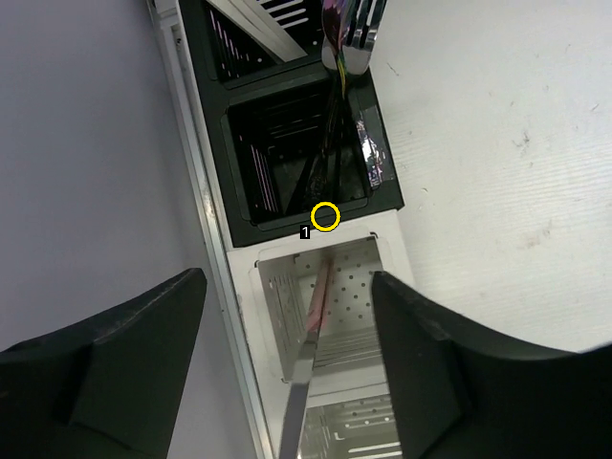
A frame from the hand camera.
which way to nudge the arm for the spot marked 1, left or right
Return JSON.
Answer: {"result": "right"}
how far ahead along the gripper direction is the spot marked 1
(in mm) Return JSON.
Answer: {"result_mm": 69}
